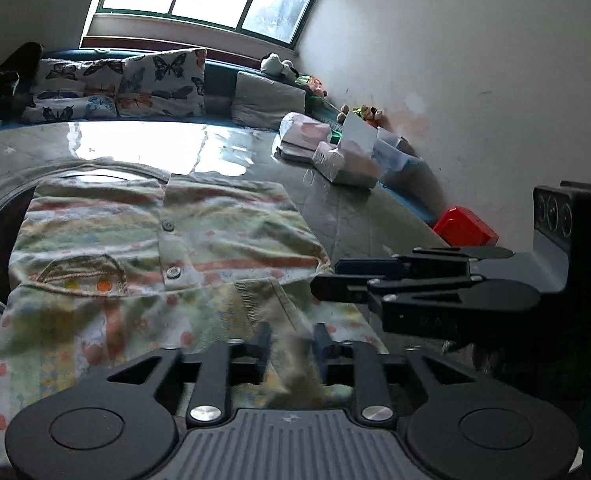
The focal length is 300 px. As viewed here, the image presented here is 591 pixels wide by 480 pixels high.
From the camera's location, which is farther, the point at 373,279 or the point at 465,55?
the point at 465,55

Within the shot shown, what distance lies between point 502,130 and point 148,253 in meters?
1.87

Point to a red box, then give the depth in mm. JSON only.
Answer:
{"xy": [466, 227], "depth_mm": 1296}

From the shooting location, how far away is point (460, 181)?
1602mm

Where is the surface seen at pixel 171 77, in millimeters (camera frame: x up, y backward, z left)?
(1030, -1511, 761)

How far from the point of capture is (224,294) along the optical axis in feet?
0.70

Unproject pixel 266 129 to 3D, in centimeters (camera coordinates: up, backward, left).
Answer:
(74.4, -186.9, 19.3)

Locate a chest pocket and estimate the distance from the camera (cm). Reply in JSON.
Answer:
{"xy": [87, 276], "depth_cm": 19.0}

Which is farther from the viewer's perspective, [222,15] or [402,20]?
[222,15]

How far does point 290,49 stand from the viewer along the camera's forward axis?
261.8 centimetres

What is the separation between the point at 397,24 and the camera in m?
1.74

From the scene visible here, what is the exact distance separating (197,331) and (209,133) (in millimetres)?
477

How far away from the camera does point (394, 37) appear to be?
5.850ft

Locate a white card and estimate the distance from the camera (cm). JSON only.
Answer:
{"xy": [359, 136], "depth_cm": 57.8}

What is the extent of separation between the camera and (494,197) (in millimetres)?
1431

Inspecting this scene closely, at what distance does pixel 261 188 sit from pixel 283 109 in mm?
1854

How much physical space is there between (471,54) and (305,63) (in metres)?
1.70

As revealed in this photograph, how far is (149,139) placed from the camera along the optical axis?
0.44m

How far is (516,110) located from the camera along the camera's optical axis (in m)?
1.23

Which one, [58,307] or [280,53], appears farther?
[280,53]
